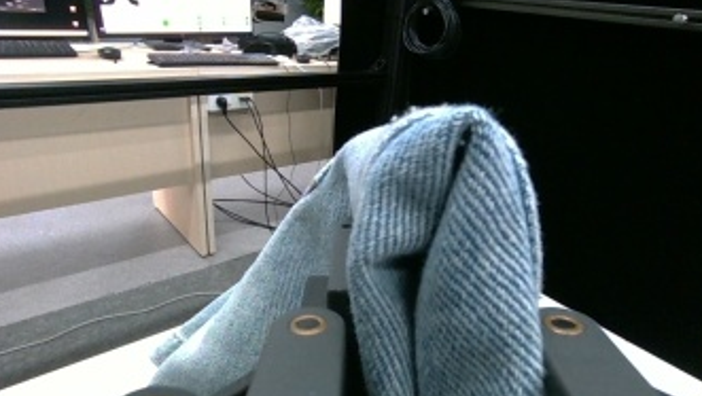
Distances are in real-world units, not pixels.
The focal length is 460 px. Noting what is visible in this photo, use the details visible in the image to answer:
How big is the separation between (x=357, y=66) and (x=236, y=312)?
4.529ft

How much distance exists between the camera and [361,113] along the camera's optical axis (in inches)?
60.18

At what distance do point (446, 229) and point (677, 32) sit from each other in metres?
1.137

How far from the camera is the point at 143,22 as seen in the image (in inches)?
72.76

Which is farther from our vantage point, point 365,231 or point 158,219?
point 158,219

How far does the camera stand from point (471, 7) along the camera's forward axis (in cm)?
127.9

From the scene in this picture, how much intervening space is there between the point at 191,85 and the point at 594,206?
103.6 cm

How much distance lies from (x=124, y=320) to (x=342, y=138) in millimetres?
968

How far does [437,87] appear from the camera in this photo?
144.1cm

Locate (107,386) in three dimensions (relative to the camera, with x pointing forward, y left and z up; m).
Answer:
(0.481, 0.255, -0.198)

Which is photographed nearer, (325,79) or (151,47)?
(325,79)

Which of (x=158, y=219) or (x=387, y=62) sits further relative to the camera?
(x=158, y=219)

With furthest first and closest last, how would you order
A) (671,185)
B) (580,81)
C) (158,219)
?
(158,219) > (580,81) > (671,185)

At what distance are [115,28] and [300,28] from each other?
0.755 meters

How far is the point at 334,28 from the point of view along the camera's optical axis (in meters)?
2.141

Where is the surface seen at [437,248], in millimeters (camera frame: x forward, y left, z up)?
(69, -13, -8)

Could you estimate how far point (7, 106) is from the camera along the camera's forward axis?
95.3cm

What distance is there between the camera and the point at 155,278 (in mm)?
1812

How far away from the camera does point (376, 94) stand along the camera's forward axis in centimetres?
151.5

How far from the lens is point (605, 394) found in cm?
5.8

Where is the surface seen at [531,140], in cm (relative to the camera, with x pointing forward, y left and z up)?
(123.5, -48.9, 15.5)

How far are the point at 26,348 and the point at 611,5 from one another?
1.864 metres

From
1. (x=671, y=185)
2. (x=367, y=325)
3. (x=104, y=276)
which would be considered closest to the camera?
(x=367, y=325)
